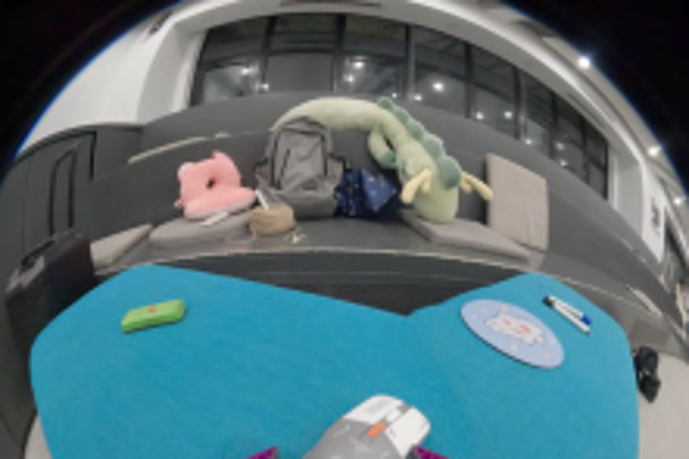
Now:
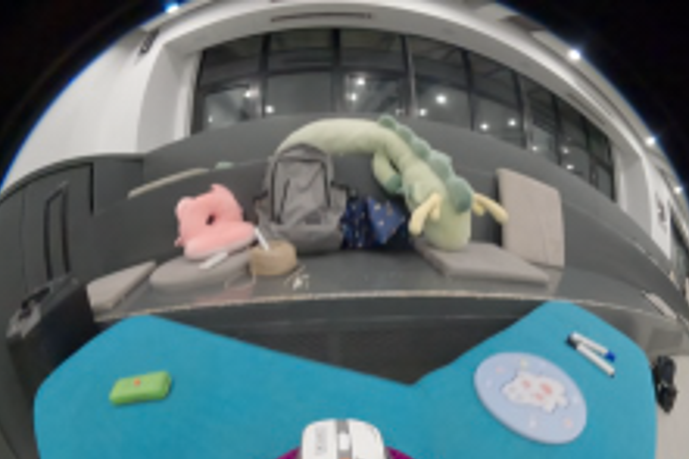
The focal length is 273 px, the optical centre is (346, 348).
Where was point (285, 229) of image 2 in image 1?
[283, 194]
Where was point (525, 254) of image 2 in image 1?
[508, 233]
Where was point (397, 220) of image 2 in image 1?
[389, 192]
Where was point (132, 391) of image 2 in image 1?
[146, 317]
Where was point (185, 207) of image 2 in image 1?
[187, 171]
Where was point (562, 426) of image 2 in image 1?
[541, 355]
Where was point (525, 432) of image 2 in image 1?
[508, 353]
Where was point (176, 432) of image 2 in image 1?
[192, 346]
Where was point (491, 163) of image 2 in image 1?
[482, 149]
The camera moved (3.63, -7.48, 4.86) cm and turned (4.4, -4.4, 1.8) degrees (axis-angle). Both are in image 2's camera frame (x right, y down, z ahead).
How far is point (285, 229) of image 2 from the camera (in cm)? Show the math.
Match in image 1: (283, 194)
Lens distortion: too large to triangulate
Estimated depth ≈ 84.6 cm
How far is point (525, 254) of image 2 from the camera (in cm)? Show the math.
Match in image 1: (508, 233)
Lens distortion: too large to triangulate
Estimated depth ≈ 105.6 cm
